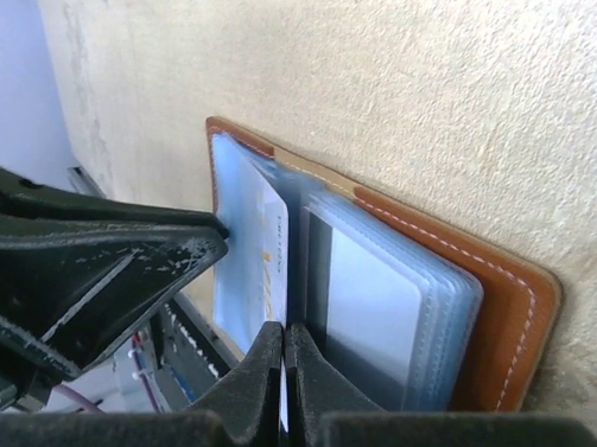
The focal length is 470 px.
How far would my fingertips travel in a straight line to get to the card holder seen at <521, 292>?
Options: 0.141m | 0.077m

0.077m

